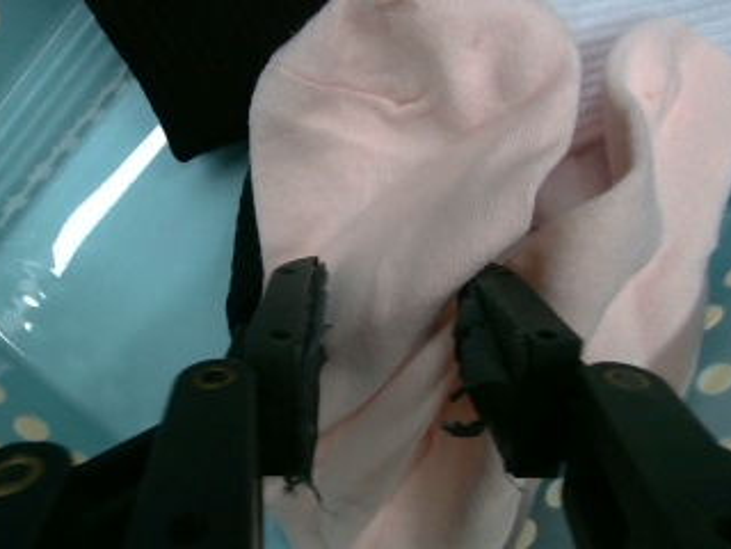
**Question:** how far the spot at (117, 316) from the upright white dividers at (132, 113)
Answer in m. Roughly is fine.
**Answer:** I don't see the upright white dividers anywhere in the frame.

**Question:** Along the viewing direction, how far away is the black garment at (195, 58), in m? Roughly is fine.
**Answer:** approximately 0.12 meters

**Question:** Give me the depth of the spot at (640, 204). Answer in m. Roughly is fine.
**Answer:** approximately 0.09 meters

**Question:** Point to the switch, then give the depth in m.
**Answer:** I can't find the switch in this picture.

